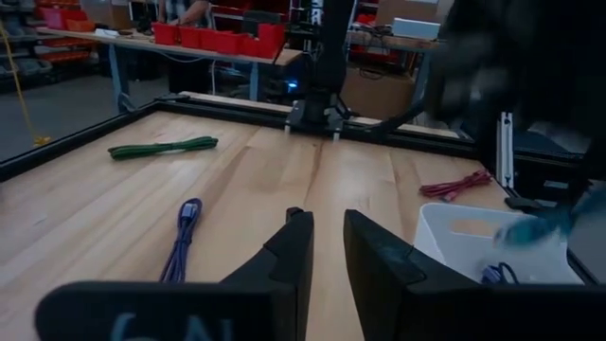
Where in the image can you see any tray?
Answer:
(x=454, y=241)
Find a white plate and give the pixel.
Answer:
No white plate in view, so I can't say.
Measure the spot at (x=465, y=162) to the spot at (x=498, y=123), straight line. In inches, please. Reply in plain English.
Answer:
That's roughly 3.8 inches.
